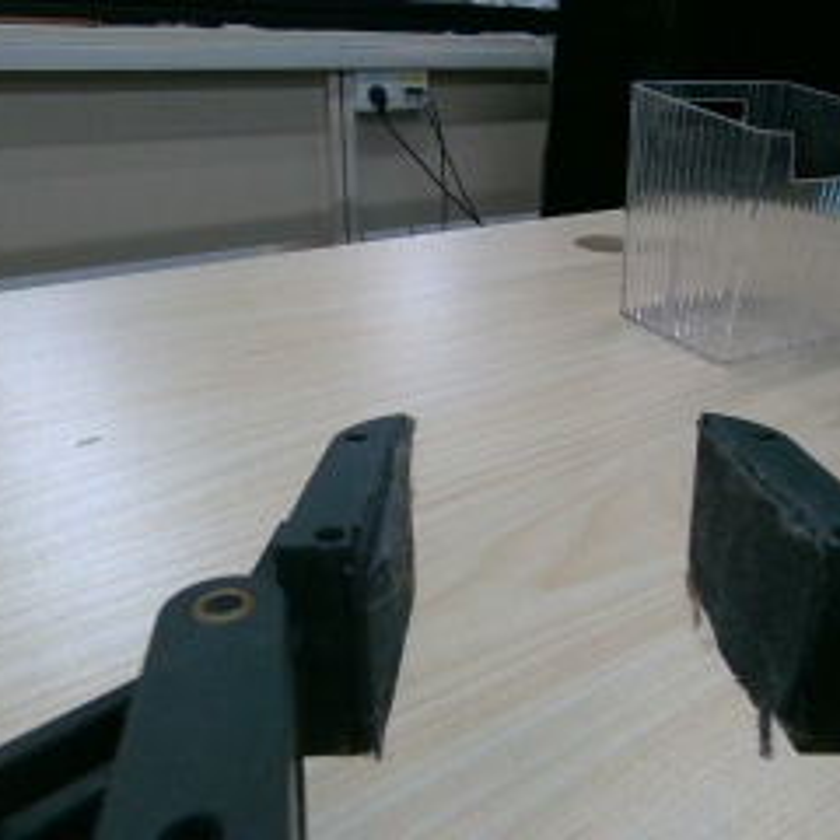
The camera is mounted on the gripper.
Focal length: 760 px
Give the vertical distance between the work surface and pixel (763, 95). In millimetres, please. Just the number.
108
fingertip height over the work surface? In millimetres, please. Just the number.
81
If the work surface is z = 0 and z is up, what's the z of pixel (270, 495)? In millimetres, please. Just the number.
0
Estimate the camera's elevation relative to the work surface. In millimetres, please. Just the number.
140
